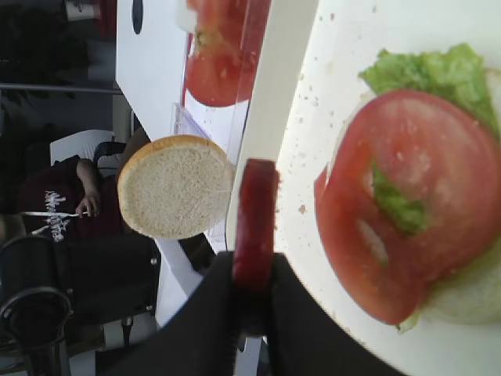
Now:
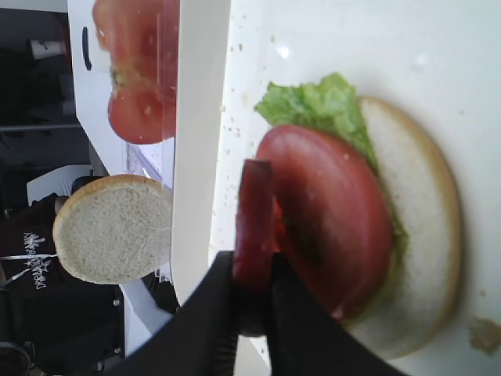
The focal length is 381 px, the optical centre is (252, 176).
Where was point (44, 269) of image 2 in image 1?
[62, 228]
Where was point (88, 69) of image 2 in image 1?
[137, 32]
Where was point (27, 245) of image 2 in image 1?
[47, 203]
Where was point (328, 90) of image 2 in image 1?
[454, 59]
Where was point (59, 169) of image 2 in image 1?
[82, 133]
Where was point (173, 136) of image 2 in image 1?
[248, 99]
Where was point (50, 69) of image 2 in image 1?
[79, 32]
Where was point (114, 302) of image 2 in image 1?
[152, 261]
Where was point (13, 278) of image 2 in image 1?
[33, 233]
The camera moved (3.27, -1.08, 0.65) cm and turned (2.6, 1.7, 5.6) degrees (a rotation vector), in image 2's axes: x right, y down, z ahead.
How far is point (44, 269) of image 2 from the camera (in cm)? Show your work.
Same point in image 1: (62, 228)
Lens distortion: small
With the camera's turn undone = (62, 228) rotated by (-2.6, -1.7, -5.6) degrees = (53, 266)
Shift in x = 53 - 44 = 9 px, too small to triangulate
Depth by eye ≈ 161.0 cm
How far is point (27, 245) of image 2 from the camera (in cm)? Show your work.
Same point in image 1: (47, 203)
Lens distortion: small
With the camera's turn undone = (47, 203) rotated by (-2.6, -1.7, -5.6) degrees = (36, 242)
Shift in x = 36 - 27 = 9 px, too small to triangulate
Depth by eye ≈ 162.1 cm
